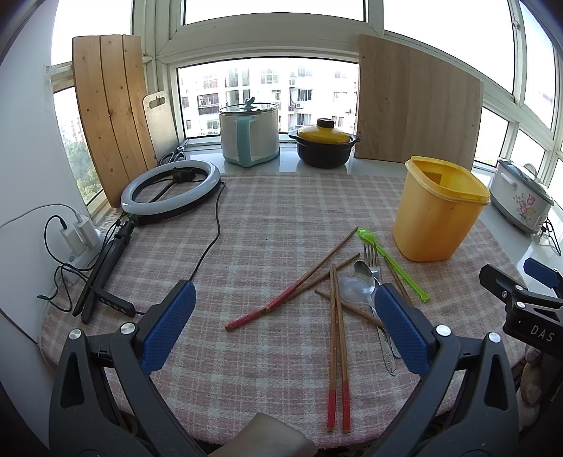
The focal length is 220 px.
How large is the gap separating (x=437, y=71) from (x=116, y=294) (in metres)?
1.008

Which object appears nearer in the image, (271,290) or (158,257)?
(271,290)

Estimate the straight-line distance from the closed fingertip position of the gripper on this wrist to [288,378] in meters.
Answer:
0.140

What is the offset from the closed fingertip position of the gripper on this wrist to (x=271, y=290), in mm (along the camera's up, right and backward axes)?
(-55, -14, -145)

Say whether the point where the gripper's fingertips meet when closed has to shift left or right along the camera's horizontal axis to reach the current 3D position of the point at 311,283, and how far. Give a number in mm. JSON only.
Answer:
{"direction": "right", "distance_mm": 39}

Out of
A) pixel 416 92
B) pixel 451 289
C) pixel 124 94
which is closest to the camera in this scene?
pixel 451 289

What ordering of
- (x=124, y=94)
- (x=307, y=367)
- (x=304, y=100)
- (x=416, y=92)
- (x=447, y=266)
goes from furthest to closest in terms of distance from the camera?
(x=304, y=100) → (x=416, y=92) → (x=124, y=94) → (x=447, y=266) → (x=307, y=367)

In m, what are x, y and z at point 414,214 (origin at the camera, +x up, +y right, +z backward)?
(0.011, 0.192, -0.274)

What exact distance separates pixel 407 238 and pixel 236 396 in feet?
1.041

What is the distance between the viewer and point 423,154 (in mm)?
617

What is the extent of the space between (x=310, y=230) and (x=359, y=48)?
22.28 inches

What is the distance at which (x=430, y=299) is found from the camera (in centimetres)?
24.9

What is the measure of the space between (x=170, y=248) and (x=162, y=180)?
279 mm

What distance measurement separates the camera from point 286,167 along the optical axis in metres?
0.564

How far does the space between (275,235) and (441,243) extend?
273mm

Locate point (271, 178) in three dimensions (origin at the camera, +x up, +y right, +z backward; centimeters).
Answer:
(10.6, -2.7, -51.4)

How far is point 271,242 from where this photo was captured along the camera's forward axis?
34.6 centimetres

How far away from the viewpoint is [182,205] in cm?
38.2

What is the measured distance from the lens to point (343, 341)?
0.696 ft

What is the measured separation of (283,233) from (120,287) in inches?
11.33

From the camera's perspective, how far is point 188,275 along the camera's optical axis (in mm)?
288

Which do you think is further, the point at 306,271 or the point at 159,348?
the point at 306,271

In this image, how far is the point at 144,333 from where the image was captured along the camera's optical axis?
61 millimetres

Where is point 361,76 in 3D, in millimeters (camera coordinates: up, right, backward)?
(432, 232, -503)

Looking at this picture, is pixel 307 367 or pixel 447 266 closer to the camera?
pixel 307 367

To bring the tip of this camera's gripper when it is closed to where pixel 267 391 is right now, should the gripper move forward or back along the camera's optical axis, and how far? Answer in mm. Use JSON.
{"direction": "forward", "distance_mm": 41}

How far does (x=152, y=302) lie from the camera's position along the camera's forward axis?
247 mm
